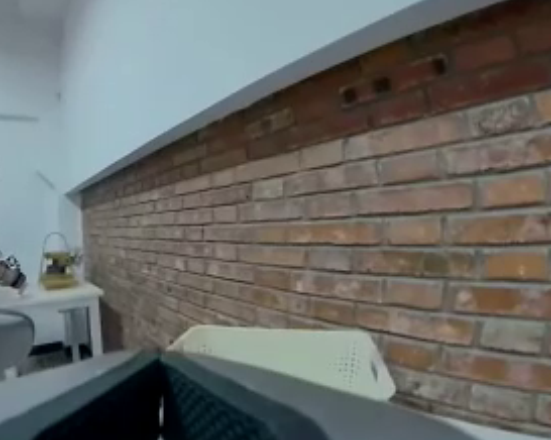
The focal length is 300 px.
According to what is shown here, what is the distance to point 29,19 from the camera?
1.853 meters

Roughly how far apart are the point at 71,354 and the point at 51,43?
2894 mm

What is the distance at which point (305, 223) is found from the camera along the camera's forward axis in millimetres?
764

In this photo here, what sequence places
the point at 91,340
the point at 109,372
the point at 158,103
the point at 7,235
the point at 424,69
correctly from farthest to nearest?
the point at 7,235
the point at 91,340
the point at 158,103
the point at 424,69
the point at 109,372

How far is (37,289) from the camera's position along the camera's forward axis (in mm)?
1431

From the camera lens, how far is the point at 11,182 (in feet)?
5.975

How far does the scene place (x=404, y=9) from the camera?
1.428 ft

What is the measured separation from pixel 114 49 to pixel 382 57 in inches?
48.89

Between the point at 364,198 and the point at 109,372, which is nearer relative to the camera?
the point at 109,372

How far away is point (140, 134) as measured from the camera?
40.92 inches

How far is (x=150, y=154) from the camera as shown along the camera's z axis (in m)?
1.288

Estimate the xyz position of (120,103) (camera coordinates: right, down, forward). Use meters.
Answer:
(-0.662, -0.526, 1.168)

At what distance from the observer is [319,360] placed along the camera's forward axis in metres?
0.614

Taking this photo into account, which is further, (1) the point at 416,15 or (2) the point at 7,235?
(2) the point at 7,235

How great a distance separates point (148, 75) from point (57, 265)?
1.399 meters

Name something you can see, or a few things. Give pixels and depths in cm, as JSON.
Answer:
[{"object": "basket", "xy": [287, 352], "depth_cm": 62.6}]

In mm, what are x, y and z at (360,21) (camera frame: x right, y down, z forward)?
(161, -327, 480)

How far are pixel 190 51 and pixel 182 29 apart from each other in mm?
102
